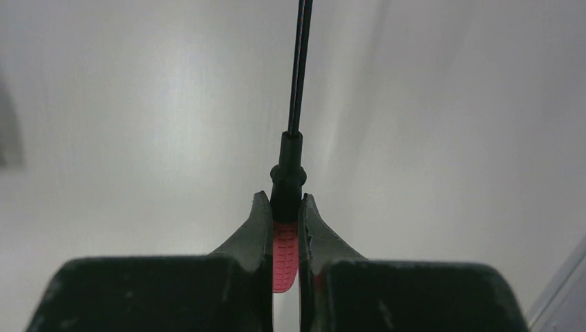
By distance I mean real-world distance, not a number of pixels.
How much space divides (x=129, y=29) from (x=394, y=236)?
28.9cm

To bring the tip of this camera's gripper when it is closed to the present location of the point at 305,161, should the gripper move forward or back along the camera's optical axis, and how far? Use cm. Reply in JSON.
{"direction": "forward", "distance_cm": 11.2}

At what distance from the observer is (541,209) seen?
27.7 centimetres

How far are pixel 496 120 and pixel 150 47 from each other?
0.279 metres

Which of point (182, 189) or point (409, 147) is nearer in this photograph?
point (409, 147)

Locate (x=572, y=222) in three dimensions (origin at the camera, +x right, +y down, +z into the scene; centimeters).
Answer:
(26.7, 5.3, 28.2)

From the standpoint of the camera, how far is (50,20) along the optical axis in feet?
0.715

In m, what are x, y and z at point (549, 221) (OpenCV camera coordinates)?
(0.247, 0.052, 0.283)

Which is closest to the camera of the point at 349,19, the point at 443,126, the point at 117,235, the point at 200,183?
the point at 349,19

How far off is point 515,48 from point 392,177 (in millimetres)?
131

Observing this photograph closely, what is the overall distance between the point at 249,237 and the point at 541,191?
11.77 inches

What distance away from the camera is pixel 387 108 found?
24.0 centimetres

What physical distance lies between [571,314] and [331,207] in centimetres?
30.9

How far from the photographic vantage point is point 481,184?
0.876 ft

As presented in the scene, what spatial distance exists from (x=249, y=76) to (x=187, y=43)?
5.1 cm

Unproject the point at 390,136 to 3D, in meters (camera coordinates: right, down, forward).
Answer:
(0.083, -0.026, 0.250)

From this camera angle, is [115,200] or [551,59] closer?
[551,59]

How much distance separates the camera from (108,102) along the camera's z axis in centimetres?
24.3

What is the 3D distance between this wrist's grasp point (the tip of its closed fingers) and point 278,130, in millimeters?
111

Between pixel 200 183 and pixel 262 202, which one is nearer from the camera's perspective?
pixel 262 202

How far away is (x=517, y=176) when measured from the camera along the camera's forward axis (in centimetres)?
26.3

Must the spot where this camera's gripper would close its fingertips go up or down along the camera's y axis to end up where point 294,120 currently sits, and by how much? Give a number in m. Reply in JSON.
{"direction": "up", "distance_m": 0.036}

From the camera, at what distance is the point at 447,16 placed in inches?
8.29

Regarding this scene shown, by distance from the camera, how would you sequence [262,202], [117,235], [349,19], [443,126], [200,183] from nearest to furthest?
[262,202] < [349,19] < [443,126] < [200,183] < [117,235]

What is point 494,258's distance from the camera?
302 mm

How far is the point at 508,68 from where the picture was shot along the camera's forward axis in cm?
22.5

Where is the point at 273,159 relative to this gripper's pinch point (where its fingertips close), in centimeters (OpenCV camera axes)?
(-1.4, -2.3, 11.2)
